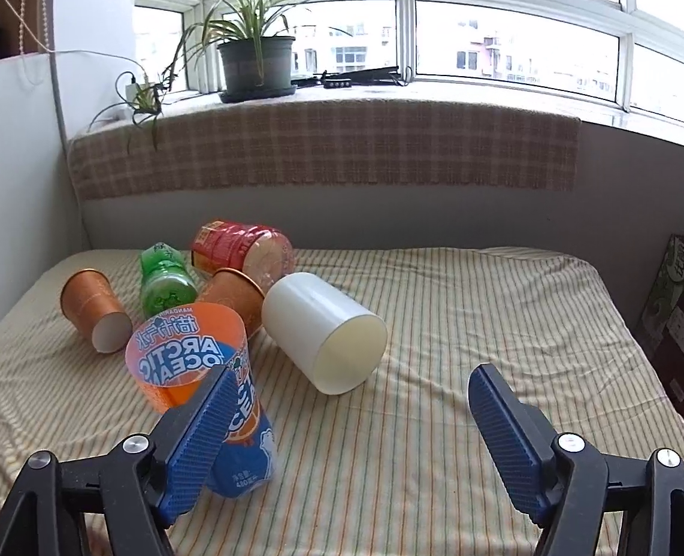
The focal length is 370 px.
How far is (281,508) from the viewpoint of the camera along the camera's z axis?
0.204m

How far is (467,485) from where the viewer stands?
209mm

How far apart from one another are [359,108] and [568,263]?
1.181ft

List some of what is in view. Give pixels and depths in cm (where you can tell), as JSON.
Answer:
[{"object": "striped bed", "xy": [475, 443]}, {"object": "blue bottle", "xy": [243, 464], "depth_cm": 19.1}, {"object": "cup", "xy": [323, 331], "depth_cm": 25.5}]

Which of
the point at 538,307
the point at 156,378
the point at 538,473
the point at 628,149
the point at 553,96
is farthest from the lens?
the point at 553,96

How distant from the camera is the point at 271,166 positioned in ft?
1.777

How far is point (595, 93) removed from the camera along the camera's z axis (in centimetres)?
102.2

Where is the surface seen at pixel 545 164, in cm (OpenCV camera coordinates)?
(31.4, -17.5, 48.9)

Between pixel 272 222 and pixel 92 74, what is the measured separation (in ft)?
1.763

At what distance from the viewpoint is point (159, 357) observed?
0.542 feet

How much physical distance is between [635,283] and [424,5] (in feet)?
3.445

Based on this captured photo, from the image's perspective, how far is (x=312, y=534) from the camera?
0.188m

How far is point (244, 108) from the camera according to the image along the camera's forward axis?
50.2cm

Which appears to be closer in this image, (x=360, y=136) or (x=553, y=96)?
(x=360, y=136)

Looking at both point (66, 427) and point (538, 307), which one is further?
point (538, 307)

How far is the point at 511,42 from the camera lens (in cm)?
98.7

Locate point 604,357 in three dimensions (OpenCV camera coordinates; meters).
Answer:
(0.255, 0.079, 0.288)

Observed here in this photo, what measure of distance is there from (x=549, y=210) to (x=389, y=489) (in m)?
0.506
